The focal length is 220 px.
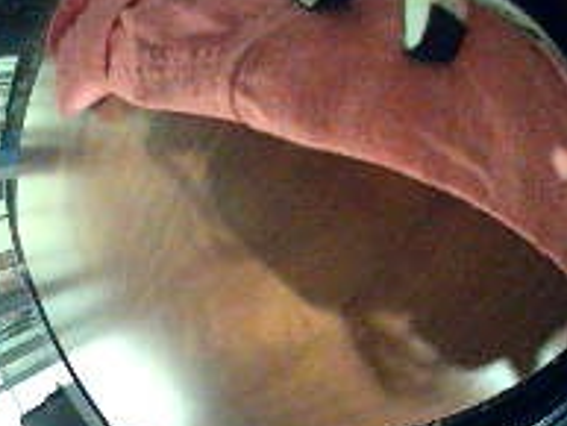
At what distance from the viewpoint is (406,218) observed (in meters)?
0.06

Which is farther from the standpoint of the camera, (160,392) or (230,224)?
(160,392)

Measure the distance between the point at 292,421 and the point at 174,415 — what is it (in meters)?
0.12

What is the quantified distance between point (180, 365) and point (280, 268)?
3.66 inches

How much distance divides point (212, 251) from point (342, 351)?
0.06 meters

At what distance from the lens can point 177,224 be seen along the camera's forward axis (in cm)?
9.0

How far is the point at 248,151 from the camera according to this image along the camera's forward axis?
77mm

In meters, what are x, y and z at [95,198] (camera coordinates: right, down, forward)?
(-0.123, -0.019, 0.119)

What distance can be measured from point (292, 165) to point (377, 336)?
0.06 meters

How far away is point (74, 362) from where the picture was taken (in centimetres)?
22.6

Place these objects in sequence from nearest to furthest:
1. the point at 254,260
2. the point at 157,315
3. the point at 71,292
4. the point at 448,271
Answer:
the point at 448,271, the point at 254,260, the point at 157,315, the point at 71,292

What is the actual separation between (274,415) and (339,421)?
33 millimetres

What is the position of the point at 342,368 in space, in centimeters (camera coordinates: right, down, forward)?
(2.3, 5.4, 6.5)

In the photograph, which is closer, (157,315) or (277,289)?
(277,289)

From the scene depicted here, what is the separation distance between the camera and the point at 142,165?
9.8cm

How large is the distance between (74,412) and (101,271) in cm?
515.2

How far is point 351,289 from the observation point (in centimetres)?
6.5

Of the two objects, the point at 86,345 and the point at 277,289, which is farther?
the point at 86,345

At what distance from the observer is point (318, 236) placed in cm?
6.9

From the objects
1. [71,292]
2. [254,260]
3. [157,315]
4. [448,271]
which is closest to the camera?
[448,271]

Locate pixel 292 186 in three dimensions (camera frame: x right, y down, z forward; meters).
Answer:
(0.003, -0.008, 0.072)

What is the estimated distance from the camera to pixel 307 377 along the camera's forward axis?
0.07 m

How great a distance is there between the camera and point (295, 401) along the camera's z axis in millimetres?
71
